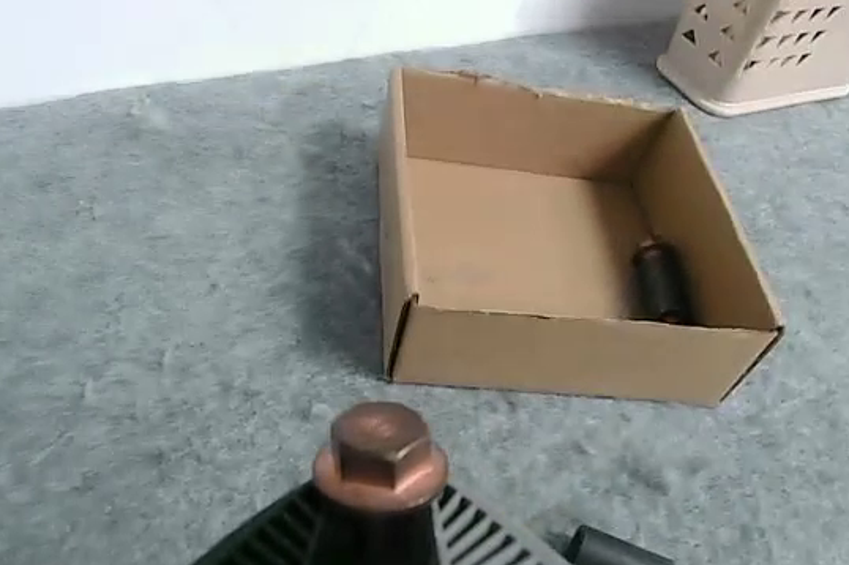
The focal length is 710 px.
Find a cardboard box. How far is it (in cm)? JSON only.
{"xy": [521, 194], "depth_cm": 37.9}
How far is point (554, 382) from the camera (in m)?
0.293
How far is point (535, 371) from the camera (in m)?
0.287
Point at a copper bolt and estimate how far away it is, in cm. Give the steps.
Pixel: (381, 463)
Endpoints: (380, 403), (380, 510)
Size in the image = 510 − 403 = 107 px
True size ≈ 1.7 cm
Depth = focal length × true size / size in the image = 710 × 1.7 / 107 = 11.3 cm
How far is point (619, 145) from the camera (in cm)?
38.0
